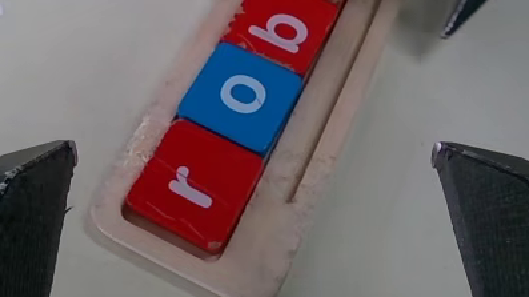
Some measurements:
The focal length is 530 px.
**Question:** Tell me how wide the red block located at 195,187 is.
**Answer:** approx. 3.1 centimetres

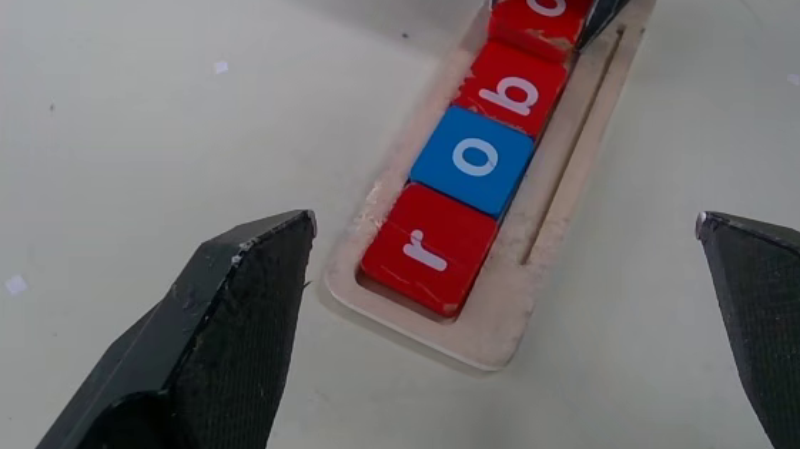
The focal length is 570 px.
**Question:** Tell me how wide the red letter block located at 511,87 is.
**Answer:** approx. 3.0 centimetres

